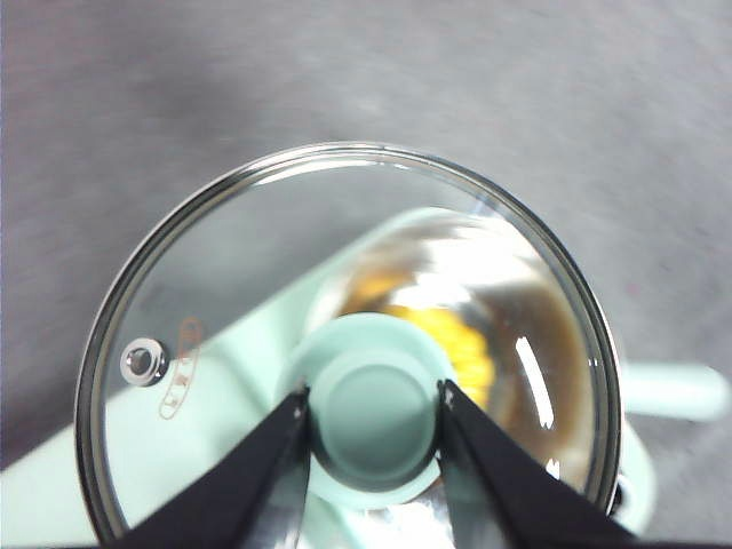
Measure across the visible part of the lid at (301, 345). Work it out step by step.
Real size ≈ 15.5 cm
Endpoints: (88, 345), (611, 345)
Apparent size = 611 - 88 = 523 px
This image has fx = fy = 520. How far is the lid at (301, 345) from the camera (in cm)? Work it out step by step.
Distance = focal length × real size / apparent size = 520 × 15.5 / 523 = 15.4 cm
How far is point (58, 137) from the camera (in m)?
0.373
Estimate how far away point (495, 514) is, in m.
0.078
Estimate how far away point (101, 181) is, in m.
0.372
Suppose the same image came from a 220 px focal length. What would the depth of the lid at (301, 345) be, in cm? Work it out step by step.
Distance = focal length × real size / apparent size = 220 × 15.5 / 523 = 6.5 cm
